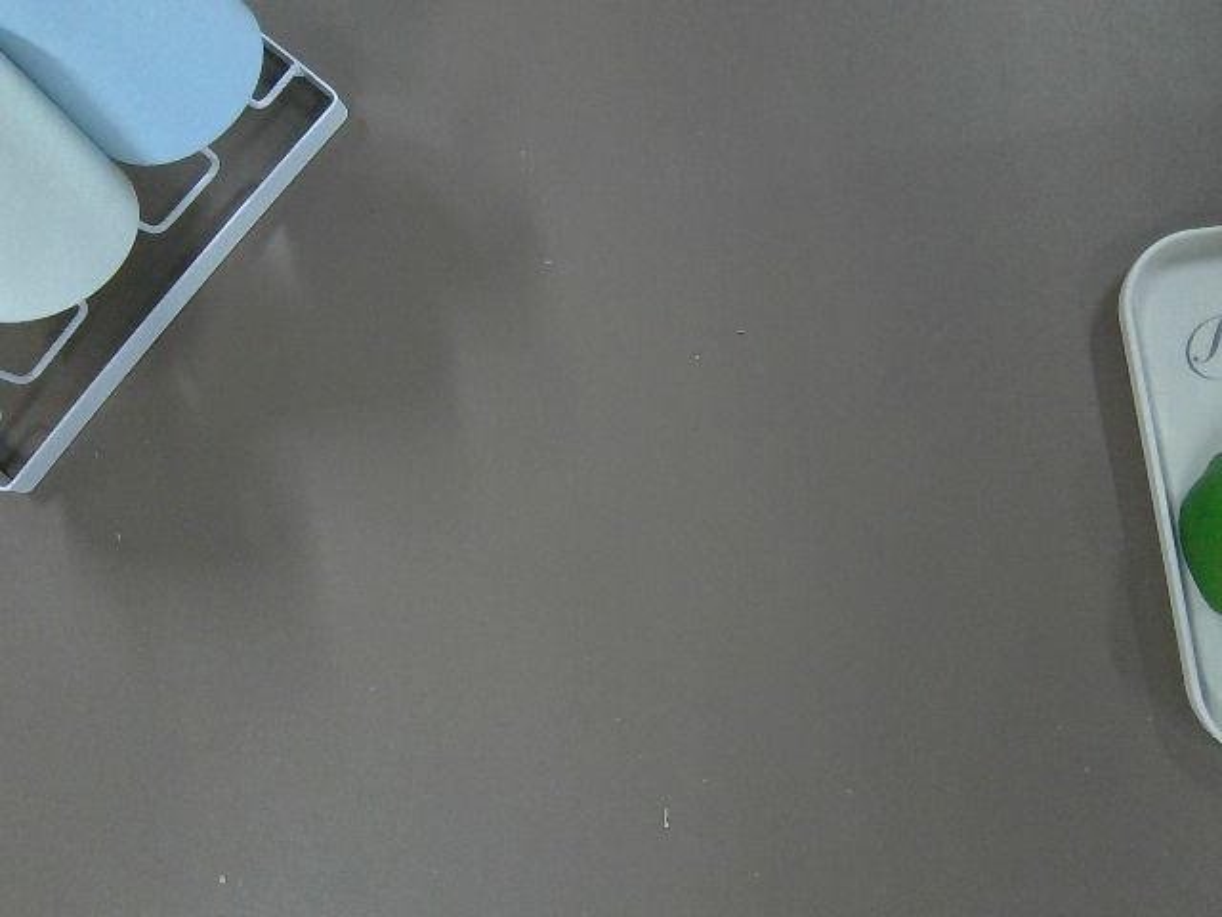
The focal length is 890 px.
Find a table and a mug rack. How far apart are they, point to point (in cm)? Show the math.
Table: pixel (669, 572), depth: about 37.7 cm
Mug rack: pixel (189, 285), depth: about 39.3 cm
Offset in the image plane: about 24.5 cm
Depth offset = 39.3 - 37.7 = 1.6 cm
Straight-line distance = sqrt(offset in the image plane^2 + depth offset^2) = sqrt(24.5^2 + 1.6^2) = 24.6 cm
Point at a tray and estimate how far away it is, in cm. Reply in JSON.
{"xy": [1144, 423], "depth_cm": 36.3}
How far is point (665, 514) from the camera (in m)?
0.379
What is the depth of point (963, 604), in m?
0.370
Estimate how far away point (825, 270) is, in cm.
38.7
